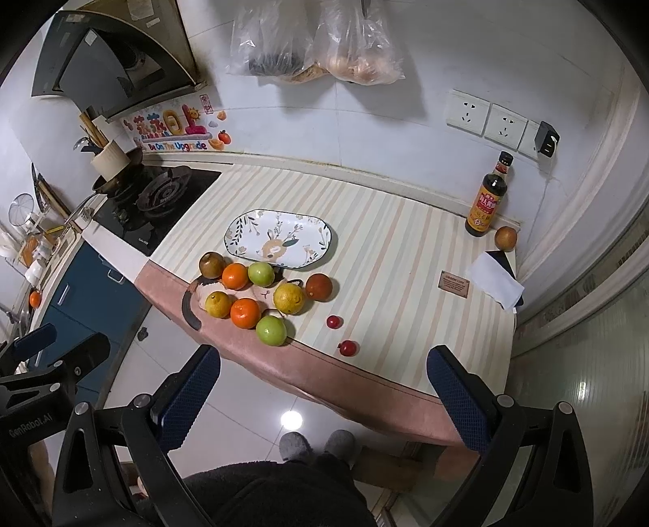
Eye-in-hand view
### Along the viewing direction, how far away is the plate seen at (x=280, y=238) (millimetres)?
The plate seen at (x=280, y=238) sits about 615 millimeters away.

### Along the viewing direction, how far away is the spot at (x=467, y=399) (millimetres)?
The spot at (x=467, y=399) sits about 73 millimeters away.

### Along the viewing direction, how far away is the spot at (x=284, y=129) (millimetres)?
The spot at (x=284, y=129) sits about 644 millimeters away.

